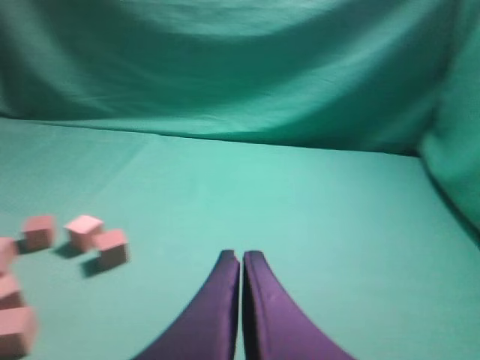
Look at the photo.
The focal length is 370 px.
Tell me how far into the scene the pinkish-red cube at (10,292) sits, measured from the camera. I need it in mm. The pinkish-red cube at (10,292) appears at a camera distance of 355 millimetres.
Roughly how long would you say the outer cube at (110,243) is? I need it in mm. Lengthwise, the outer cube at (110,243) comes in at around 40 millimetres.
